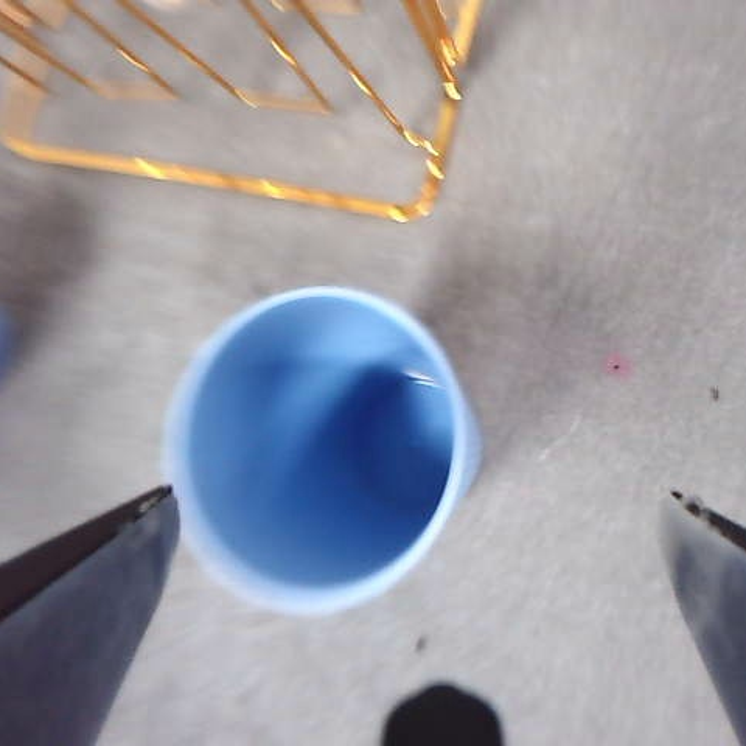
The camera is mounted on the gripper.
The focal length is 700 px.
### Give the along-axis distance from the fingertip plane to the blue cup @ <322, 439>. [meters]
0.138

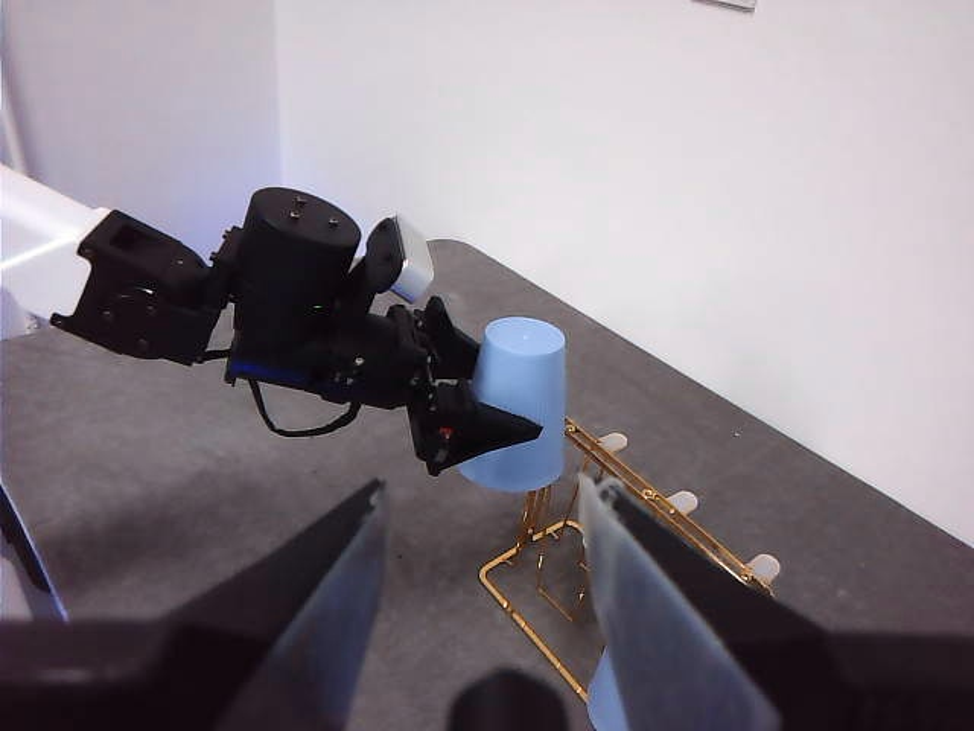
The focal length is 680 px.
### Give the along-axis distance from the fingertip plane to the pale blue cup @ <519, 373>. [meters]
0.289

